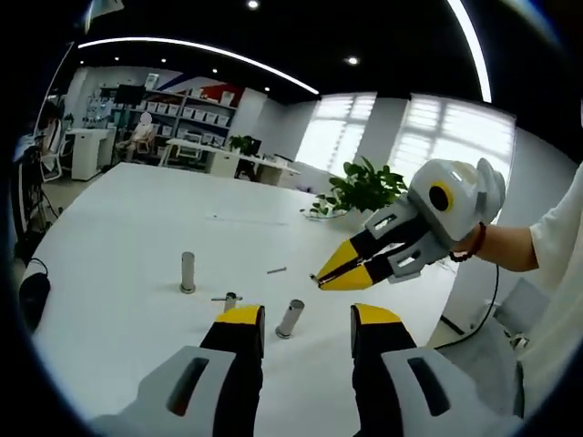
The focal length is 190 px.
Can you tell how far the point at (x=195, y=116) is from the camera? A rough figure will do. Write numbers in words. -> Three hundred seventy-four centimetres
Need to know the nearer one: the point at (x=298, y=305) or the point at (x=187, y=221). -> The point at (x=298, y=305)
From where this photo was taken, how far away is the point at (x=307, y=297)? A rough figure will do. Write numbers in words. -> Thirty-five centimetres
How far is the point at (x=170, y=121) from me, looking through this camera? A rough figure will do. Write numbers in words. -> Three hundred forty-three centimetres
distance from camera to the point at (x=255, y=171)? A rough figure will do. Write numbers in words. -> Four hundred eight centimetres
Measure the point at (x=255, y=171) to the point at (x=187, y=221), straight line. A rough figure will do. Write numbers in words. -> Three hundred eighty-nine centimetres
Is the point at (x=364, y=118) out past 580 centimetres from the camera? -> Nope
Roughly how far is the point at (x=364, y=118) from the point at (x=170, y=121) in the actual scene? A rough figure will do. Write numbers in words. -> Four hundred forty-six centimetres
